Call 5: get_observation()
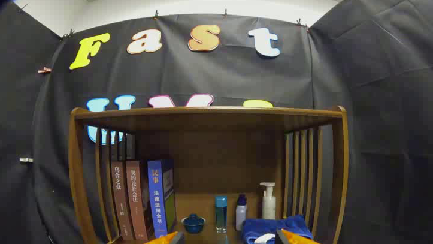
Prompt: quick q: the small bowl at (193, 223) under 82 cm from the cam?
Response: yes

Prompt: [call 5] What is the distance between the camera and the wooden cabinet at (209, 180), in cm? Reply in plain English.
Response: The distance from the camera to the wooden cabinet at (209, 180) is 64.3 cm.

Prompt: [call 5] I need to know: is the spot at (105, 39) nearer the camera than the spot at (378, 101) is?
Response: no

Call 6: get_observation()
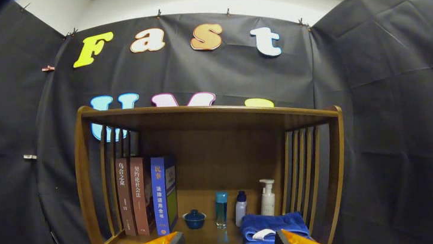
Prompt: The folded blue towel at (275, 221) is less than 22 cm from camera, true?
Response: no

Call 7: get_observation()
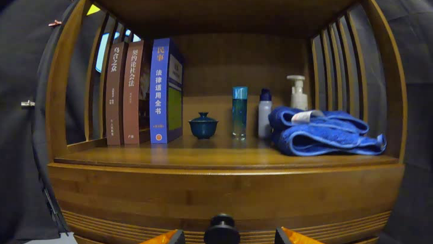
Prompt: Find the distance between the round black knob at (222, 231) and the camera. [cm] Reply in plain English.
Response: The round black knob at (222, 231) has a depth from the camera of 16.8 cm.

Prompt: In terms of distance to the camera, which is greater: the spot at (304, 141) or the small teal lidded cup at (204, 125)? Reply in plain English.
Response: Comparing the small teal lidded cup at (204, 125) and the spot at (304, 141), the more distant object is the small teal lidded cup at (204, 125).

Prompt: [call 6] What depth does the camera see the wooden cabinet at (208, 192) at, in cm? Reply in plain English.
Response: Seen from the camera, the wooden cabinet at (208, 192) lies at a depth of 65.4 cm.

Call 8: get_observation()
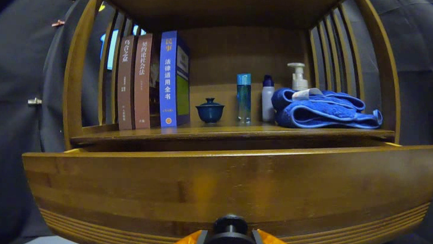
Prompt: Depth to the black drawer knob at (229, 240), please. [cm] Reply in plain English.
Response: Judging by eye, the black drawer knob at (229, 240) is 10.2 cm from the camera.

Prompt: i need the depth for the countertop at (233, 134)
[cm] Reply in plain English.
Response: In camera coordinates, the countertop at (233, 134) has a depth of 23.6 cm.

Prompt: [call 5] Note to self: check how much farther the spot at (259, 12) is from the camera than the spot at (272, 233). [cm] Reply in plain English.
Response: Compared with the spot at (272, 233), the spot at (259, 12) is farther from the lens by 89.0 cm.

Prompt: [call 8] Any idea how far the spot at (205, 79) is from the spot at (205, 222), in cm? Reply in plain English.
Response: The spot at (205, 79) and the spot at (205, 222) sit about 51.6 cm from each other.

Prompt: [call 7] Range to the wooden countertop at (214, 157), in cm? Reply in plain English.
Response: The camera's distance to the wooden countertop at (214, 157) comes out to 26.6 cm.

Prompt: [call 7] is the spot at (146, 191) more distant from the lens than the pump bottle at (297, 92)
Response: no

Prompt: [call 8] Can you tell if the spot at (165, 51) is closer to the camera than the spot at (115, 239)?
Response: no

